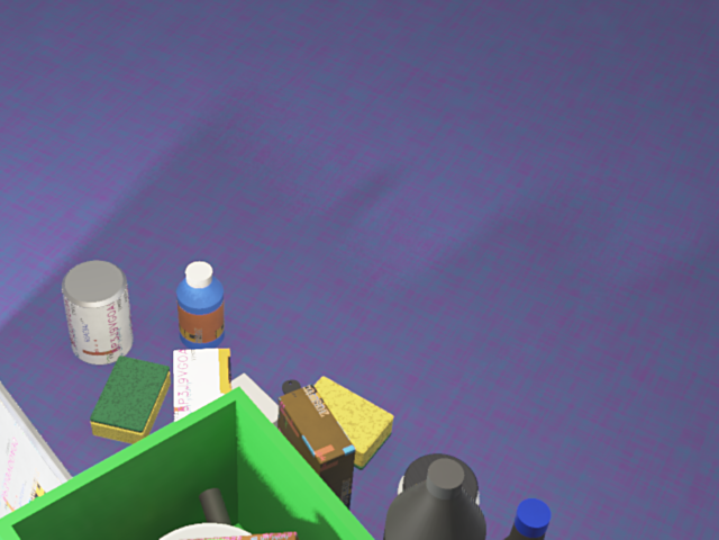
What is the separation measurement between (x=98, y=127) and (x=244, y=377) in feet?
1.740

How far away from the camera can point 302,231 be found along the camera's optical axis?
1654mm

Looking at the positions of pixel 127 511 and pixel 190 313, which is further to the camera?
pixel 190 313

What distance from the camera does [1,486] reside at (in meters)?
1.250

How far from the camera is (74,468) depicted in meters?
1.376

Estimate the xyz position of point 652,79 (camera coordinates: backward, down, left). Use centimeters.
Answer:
(-192.7, -29.3, -45.0)

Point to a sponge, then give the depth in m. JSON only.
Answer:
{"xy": [130, 399], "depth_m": 1.406}

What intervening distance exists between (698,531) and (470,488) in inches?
11.02

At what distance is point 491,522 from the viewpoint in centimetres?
136.2

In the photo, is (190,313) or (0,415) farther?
(190,313)

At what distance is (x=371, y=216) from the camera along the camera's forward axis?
1681 millimetres

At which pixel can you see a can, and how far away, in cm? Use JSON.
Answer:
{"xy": [98, 312], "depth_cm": 140.7}

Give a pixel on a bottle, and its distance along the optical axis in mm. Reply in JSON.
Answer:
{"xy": [200, 308], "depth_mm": 1447}

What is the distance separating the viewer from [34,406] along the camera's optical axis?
143.1cm

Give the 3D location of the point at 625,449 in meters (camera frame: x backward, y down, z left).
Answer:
(-1.441, 0.206, -0.305)

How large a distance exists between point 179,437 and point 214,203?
579 millimetres

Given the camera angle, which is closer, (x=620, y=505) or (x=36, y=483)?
(x=36, y=483)

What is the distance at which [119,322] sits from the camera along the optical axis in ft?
4.720

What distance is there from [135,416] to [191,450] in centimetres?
22.4

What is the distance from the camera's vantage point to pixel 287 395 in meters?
1.245
